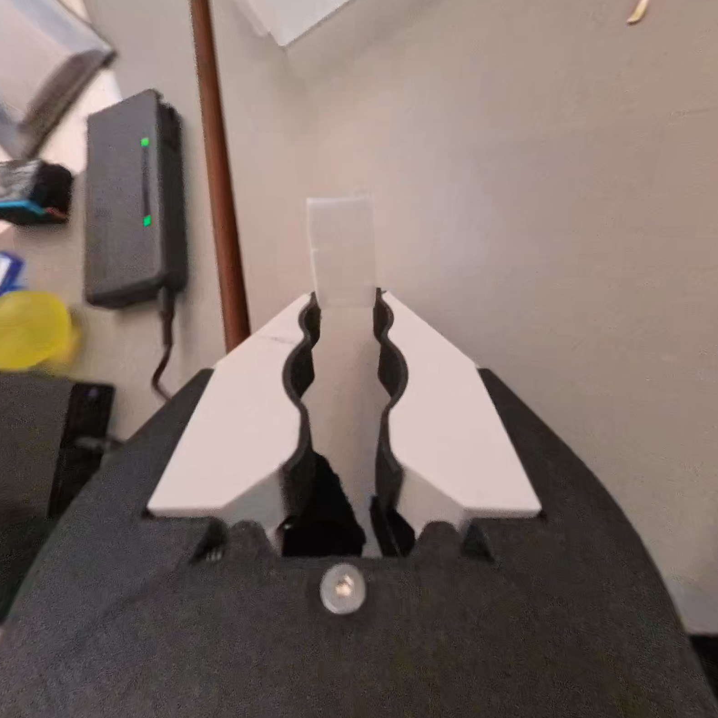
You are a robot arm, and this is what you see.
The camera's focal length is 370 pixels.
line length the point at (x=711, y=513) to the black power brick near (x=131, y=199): 0.308m
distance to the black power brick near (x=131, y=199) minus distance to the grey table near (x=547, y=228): 0.035m
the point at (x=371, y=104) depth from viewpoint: 0.196m
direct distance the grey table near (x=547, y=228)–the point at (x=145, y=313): 0.227m
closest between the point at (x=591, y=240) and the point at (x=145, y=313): The point at (x=591, y=240)
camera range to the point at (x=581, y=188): 0.165m
